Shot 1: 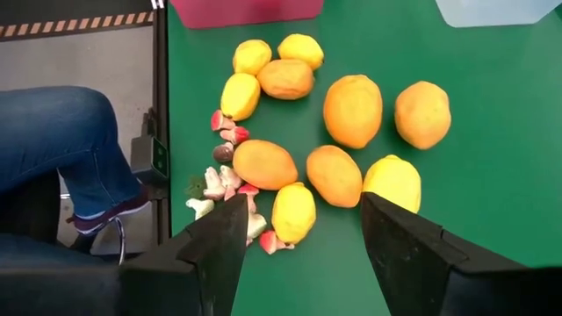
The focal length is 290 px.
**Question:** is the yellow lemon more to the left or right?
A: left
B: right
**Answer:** B

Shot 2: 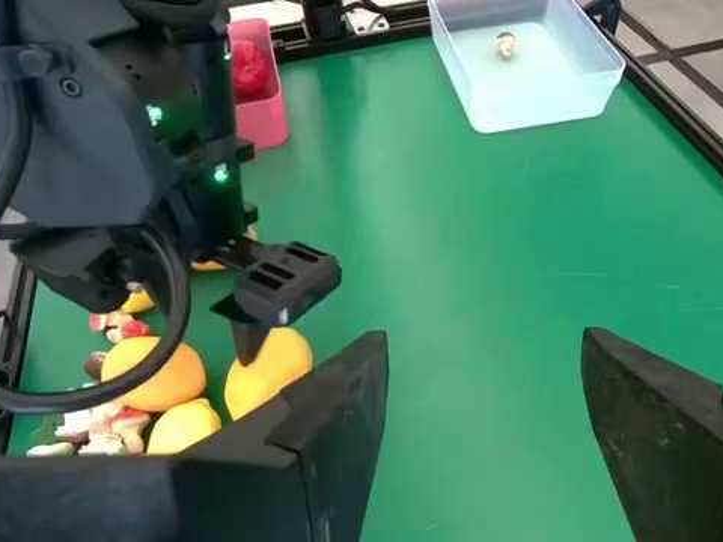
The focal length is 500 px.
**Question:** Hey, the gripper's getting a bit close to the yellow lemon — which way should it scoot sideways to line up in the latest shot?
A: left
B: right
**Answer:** A

